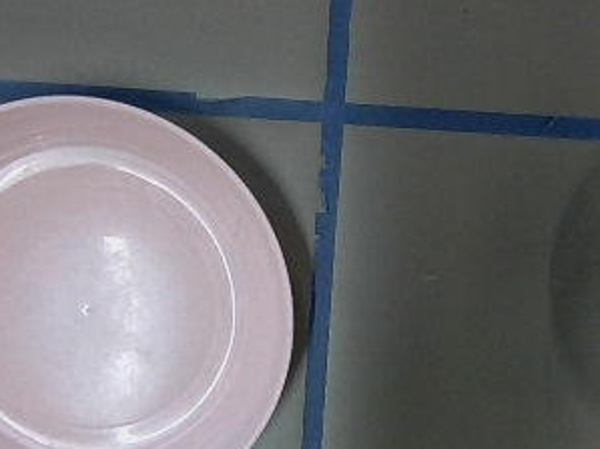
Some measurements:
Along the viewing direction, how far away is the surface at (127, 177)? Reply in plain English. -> The surface at (127, 177) has a depth from the camera of 44.9cm.
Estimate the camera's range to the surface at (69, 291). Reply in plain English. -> The surface at (69, 291) has a depth from the camera of 45.8cm.
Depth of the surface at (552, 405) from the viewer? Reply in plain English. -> From the viewpoint of this photo, the surface at (552, 405) is 44.9cm away.
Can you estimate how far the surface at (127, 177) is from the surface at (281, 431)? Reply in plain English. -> The direct distance between the surface at (281, 431) and the surface at (127, 177) works out to 14.6cm.
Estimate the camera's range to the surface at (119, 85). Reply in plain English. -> In camera coordinates, the surface at (119, 85) has a depth of 44.9cm.
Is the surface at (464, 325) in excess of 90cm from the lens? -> no
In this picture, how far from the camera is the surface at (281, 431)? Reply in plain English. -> In this image, the depth of the surface at (281, 431) is roughly 46.0cm.
